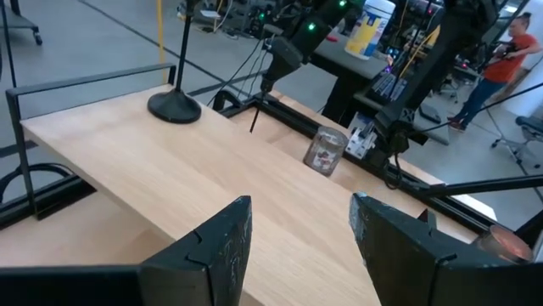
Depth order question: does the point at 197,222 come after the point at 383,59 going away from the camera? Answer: No
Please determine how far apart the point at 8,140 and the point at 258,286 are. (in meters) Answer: Roughly 1.842 metres in a straight line.
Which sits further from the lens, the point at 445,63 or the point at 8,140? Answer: The point at 8,140 sits farther back.
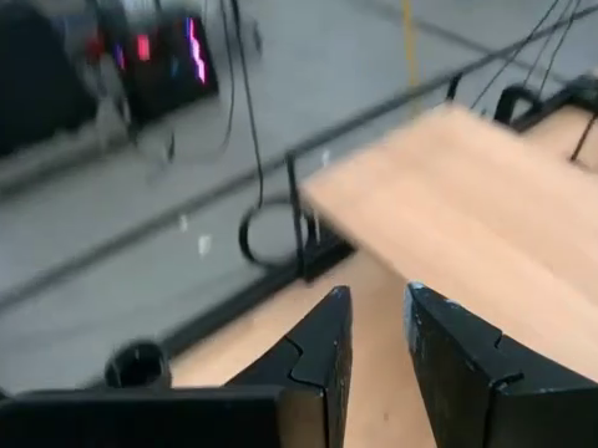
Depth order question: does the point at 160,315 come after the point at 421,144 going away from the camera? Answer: Yes
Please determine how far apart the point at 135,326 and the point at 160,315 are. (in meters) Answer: Roughly 0.084 metres in a straight line.
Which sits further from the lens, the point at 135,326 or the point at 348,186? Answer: The point at 135,326 sits farther back.
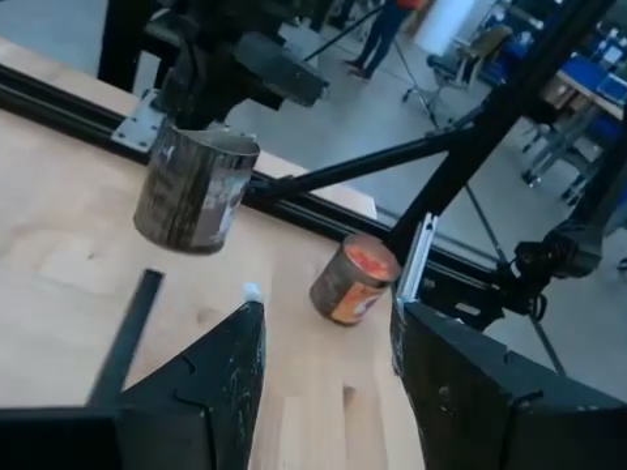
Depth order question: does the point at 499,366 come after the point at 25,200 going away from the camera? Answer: No
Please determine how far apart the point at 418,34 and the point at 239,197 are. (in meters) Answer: Roughly 5.718 metres in a straight line.
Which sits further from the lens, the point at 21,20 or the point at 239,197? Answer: The point at 21,20 sits farther back.
